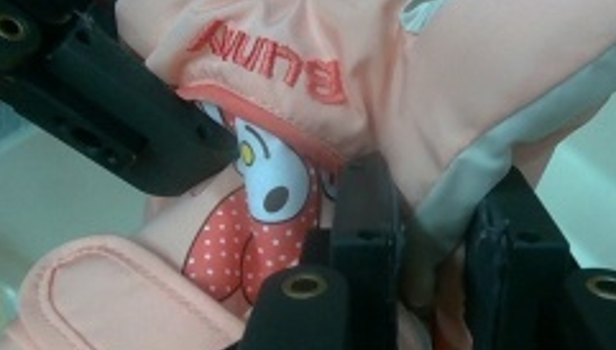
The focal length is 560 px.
**what is distance of the surface at [215, 325] to the camera**
~96 mm

**how far the surface at [430, 106] from the surface at [512, 226]**
~22 mm

**Along the viewing direction, how far away is the surface at [479, 14]?**
~78 mm

**Along the viewing direction, how far away is the surface at [430, 106]?**
~85 mm

